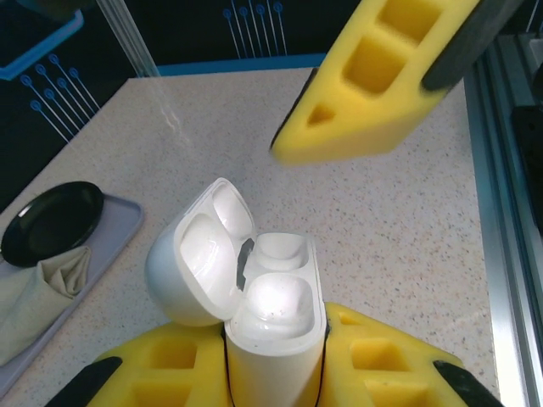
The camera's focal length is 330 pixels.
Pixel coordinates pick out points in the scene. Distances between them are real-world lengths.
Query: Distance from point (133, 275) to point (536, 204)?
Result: 46.0 cm
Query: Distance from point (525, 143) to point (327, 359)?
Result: 45.4 cm
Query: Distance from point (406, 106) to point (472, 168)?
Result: 39.1 cm
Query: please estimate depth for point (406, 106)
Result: 6.8 cm
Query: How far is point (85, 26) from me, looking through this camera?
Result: 66.5 cm
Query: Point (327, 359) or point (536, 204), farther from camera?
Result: point (536, 204)
